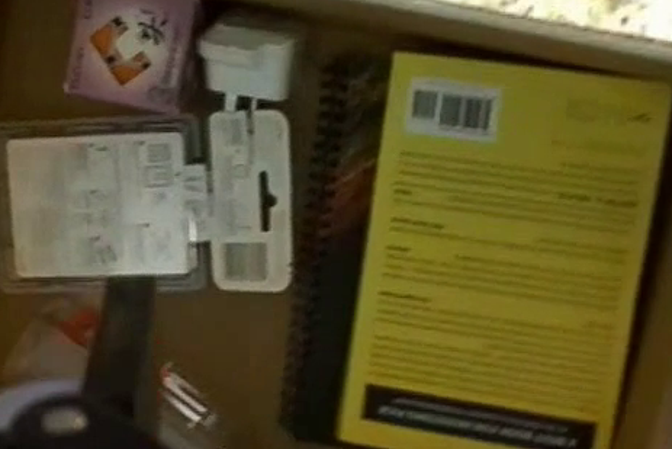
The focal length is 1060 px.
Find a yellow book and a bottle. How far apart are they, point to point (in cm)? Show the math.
Yellow book: at (504, 260), depth ≈ 54.7 cm
Bottle: at (189, 413), depth ≈ 58.2 cm
Gap across the image ≈ 18.5 cm
Depth gap = 58.2 - 54.7 = 3.5 cm
Distance = √(gap across the image² + depth gap²) = √(18.5² + 3.5²) = 18.8 cm
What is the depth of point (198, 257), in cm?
59.8
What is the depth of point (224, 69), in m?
0.544
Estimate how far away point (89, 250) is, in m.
0.604
